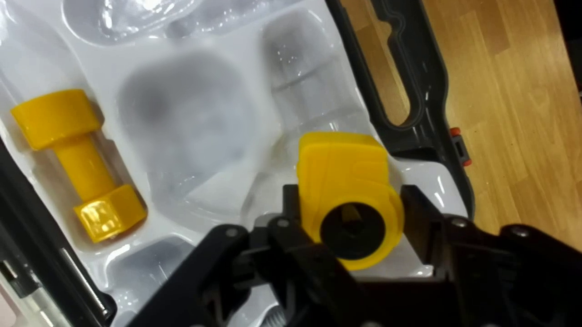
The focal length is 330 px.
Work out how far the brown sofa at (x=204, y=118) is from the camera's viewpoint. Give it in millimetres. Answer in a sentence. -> I don't see the brown sofa anywhere in the frame.
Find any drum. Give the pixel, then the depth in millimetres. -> This photo doesn't show any drum.
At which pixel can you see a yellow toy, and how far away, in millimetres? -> (x=346, y=185), 157 mm
